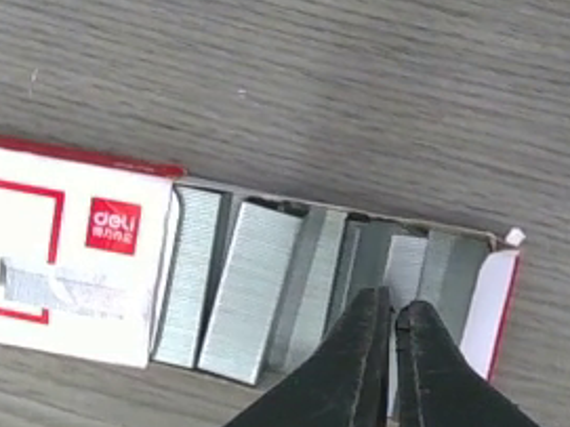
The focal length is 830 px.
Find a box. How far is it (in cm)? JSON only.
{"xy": [87, 255], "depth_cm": 15.8}
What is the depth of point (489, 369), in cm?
16.4
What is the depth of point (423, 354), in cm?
11.3
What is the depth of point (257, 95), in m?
0.164
